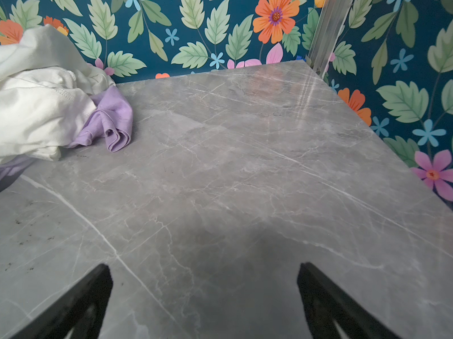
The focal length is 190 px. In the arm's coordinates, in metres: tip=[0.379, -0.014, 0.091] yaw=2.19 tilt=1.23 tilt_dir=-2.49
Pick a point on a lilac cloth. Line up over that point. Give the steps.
Lilac cloth: pixel (110, 117)
Spot straight below the gripper: (210, 303)
Gap right in the image ≈ -0.128 m
Gap up in the image ≈ 0.199 m
Image right, in the arm's axes = (cos(yaw), sin(yaw)) = (cos(2.19), sin(2.19)) = (-0.580, 0.814)
Image up, in the arm's axes = (-sin(yaw), cos(yaw)) = (-0.814, -0.580)
Move = gap right · image right + gap up · image up = -0.128 · (-0.580, 0.814) + 0.199 · (-0.814, -0.580) = (-0.088, -0.220) m
New position = tip + move = (0.379, -0.014) + (-0.088, -0.220) = (0.291, -0.234) m
Length of the move = √((-0.088)² + (-0.220)²) = 0.237 m
Already lined up (within 0.02 m)? 0.237 ≥ 0.02, so no
